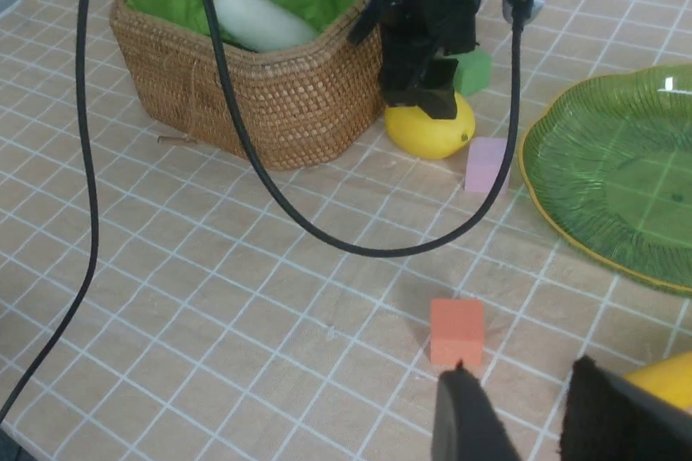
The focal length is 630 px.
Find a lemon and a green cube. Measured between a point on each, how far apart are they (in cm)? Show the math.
Lemon: at (429, 137), depth ~ 56.1 cm
Green cube: at (475, 64), depth ~ 62.0 cm
Gap across the image ~ 10.2 cm
Depth gap = 62.0 - 56.1 = 5.9 cm
Total distance = sqrt(gap across the image**2 + depth gap**2) = sqrt(10.2**2 + 5.9**2) = 11.8 cm
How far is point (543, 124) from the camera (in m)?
0.552
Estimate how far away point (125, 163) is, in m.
0.675
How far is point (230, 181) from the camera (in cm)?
62.8
